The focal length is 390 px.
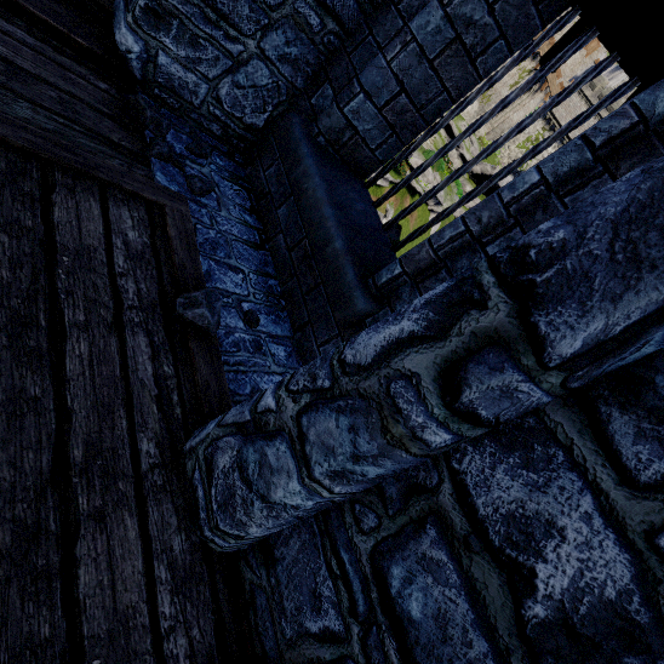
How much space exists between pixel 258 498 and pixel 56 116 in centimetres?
261

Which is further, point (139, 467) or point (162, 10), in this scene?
point (162, 10)

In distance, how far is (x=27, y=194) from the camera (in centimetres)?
199

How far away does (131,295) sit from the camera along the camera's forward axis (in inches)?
84.8

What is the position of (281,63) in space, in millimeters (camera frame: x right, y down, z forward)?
(-406, -2175, 3297)

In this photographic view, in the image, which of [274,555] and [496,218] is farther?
[496,218]

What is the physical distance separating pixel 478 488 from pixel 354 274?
5.75 feet

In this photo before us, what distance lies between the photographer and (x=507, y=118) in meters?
35.7

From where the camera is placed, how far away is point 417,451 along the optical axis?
1.17m

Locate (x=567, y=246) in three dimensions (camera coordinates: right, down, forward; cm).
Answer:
(56, -20, 93)

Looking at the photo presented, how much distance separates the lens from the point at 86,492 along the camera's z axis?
1541 millimetres

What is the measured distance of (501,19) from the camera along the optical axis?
8.89 feet

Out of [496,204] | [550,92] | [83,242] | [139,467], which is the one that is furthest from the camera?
[550,92]

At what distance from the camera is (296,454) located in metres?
1.36

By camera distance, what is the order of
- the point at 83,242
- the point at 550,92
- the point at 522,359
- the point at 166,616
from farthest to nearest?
the point at 550,92 > the point at 83,242 > the point at 166,616 > the point at 522,359

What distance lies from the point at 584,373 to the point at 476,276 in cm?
37

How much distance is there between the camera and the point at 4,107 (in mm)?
2238

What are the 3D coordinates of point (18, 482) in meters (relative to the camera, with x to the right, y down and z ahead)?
(-1.14, 0.55, 1.40)

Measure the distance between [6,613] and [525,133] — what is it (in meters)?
56.5

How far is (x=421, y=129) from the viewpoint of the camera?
126 inches

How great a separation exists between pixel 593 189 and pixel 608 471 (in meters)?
1.62

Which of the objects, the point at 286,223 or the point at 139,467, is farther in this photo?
the point at 286,223

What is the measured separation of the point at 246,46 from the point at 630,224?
325 centimetres
